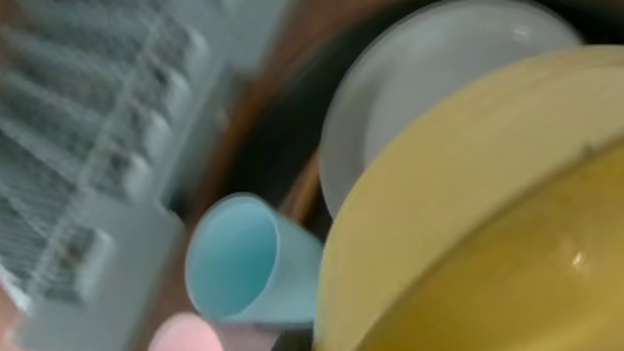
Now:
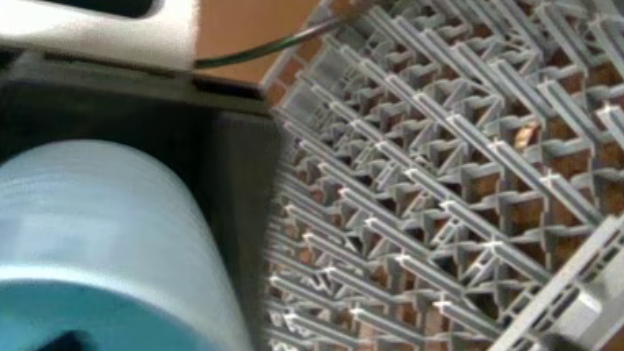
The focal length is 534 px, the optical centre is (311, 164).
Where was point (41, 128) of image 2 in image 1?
moved
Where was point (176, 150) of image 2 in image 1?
moved
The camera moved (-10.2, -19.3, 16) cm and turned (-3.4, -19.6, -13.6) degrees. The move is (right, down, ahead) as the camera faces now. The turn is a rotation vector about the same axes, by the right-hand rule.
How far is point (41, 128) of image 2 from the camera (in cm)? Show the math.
In image 1: it moved, so can't triangulate
Depth by eye ≈ 12.8 cm
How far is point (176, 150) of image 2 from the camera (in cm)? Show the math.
In image 1: it moved, so can't triangulate
Depth by eye ≈ 13.9 cm
